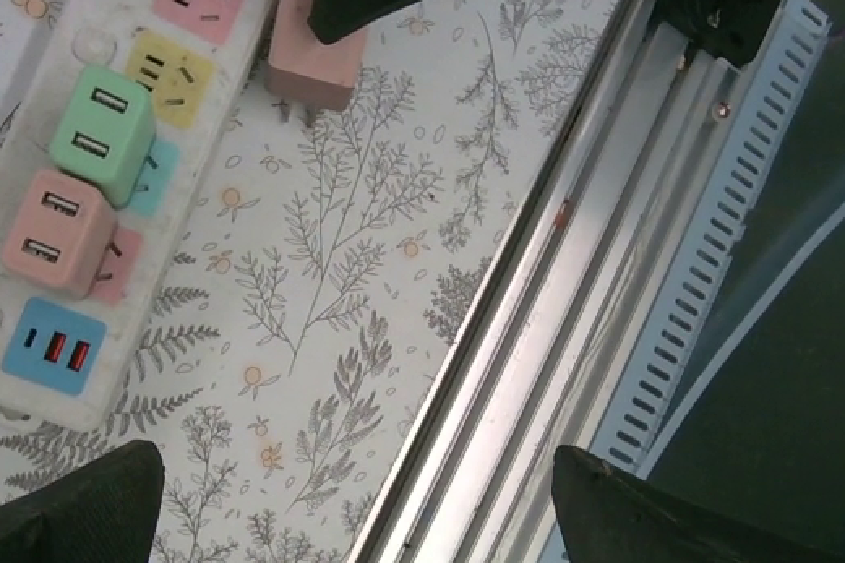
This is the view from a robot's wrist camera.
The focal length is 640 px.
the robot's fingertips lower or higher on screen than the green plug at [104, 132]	lower
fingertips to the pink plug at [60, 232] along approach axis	102 mm
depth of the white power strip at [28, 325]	266 mm
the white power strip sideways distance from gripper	left by 138 mm
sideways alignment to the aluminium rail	right by 102 mm
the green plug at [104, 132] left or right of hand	left
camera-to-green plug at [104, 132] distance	229 mm
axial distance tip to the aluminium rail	145 mm
